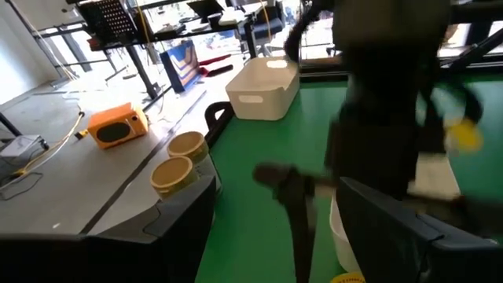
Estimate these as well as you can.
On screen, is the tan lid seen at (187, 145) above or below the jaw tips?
In the image, the tan lid seen at (187, 145) is above the jaw tips.
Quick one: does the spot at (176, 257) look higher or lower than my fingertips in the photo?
The spot at (176, 257) is lower in the photo.
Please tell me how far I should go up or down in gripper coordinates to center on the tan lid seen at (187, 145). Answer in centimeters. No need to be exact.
In gripper coordinates, the vertical correction needed to align with the tan lid seen at (187, 145) is 8 centimeters down.
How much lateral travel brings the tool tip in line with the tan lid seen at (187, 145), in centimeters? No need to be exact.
The side offset from the fingertips to the tan lid seen at (187, 145) works out to 11 centimeters to the left.
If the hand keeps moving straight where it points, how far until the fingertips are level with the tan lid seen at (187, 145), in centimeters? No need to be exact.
The tan lid seen at (187, 145) lies ahead of the gripper tips, along the gripper axis, by 26 centimeters.
